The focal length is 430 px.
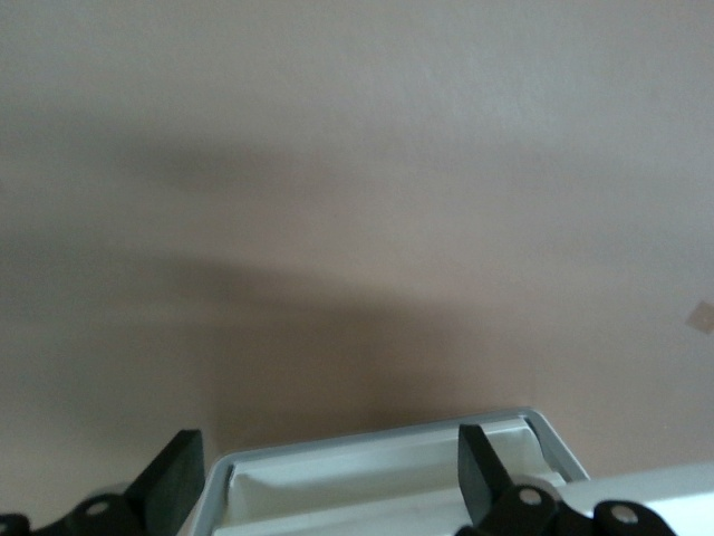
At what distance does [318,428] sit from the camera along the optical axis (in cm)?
37.1

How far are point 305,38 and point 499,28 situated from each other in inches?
4.90

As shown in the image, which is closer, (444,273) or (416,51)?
(416,51)

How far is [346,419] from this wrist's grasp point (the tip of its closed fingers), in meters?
0.216

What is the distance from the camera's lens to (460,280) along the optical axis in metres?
0.335

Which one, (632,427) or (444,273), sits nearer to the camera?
(444,273)

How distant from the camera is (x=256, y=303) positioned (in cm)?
32.5

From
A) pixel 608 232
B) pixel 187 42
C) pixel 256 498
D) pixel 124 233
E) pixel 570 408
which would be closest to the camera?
pixel 187 42

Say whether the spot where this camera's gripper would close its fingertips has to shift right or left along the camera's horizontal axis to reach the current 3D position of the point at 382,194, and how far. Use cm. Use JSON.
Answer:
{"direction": "right", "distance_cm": 2.6}

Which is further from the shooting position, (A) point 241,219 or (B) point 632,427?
(B) point 632,427

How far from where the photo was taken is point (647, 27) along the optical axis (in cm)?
28.4

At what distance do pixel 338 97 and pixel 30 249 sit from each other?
0.772ft

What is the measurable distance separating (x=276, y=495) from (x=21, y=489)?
0.216m

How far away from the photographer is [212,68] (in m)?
0.268

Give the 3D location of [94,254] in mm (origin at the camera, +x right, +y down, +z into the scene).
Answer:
(-187, -13, 301)

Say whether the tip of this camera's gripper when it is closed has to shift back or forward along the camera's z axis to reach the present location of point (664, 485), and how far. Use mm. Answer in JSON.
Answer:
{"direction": "forward", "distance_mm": 28}

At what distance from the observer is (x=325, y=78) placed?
0.907 ft

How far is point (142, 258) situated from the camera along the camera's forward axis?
1.002 feet

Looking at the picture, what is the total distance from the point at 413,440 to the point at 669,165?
29.1 cm

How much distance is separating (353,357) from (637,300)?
0.240m

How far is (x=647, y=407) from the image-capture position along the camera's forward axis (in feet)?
1.294

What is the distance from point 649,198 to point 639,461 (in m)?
0.263

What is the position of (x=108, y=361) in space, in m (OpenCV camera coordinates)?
(-0.194, 0.068, 0.331)

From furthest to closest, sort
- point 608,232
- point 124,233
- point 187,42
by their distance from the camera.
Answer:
point 608,232
point 124,233
point 187,42

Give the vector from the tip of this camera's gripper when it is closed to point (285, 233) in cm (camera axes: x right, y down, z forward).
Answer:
(-4.4, -9.0, 14.5)

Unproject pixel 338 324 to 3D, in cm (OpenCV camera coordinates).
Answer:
(-1.7, 4.0, 33.8)

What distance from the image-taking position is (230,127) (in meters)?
0.281
